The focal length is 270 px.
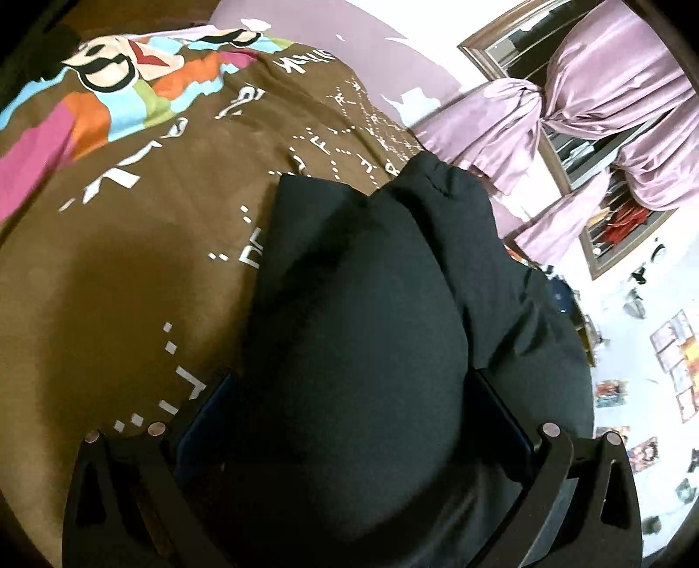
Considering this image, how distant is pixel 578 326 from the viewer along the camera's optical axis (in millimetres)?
1159

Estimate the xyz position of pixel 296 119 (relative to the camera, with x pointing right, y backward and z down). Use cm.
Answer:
(-6.9, -28.0, -22.0)

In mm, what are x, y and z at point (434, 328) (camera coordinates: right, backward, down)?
(34, -106, 14)

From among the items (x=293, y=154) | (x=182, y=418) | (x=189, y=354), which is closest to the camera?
(x=182, y=418)

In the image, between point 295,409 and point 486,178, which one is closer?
point 295,409

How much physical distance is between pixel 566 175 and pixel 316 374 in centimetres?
147.4

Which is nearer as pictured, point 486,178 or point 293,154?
point 293,154

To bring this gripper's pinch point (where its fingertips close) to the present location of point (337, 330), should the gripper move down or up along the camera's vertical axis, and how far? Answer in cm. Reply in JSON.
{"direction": "up", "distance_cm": 2.2}

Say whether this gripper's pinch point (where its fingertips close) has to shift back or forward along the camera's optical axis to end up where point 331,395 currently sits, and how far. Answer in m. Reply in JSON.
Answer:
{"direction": "back", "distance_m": 0.050}

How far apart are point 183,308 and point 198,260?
3.2cm

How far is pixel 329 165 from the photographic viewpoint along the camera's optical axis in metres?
0.258

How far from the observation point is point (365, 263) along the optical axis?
11.1cm

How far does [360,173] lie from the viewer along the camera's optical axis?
30.0 centimetres

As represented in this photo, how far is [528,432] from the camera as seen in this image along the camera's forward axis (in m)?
0.062

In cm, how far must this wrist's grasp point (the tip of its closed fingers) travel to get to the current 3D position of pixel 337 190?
11.5

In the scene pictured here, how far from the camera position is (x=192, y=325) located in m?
0.108

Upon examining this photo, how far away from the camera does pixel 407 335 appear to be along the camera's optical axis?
0.098m

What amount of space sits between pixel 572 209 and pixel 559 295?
1.749ft

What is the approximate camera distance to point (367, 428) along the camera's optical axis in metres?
0.076

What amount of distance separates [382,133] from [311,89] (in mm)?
251

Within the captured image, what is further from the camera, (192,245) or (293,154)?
(293,154)

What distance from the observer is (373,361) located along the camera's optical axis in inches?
3.49

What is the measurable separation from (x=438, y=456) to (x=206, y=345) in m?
0.107

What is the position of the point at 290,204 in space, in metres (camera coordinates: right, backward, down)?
(-0.038, -0.159, -0.057)

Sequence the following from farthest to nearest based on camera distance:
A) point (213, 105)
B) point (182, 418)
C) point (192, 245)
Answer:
point (213, 105)
point (192, 245)
point (182, 418)

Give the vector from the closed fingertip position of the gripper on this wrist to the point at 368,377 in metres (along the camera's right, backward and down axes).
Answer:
(0.006, 0.045, -0.008)

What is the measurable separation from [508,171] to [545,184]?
29.0cm
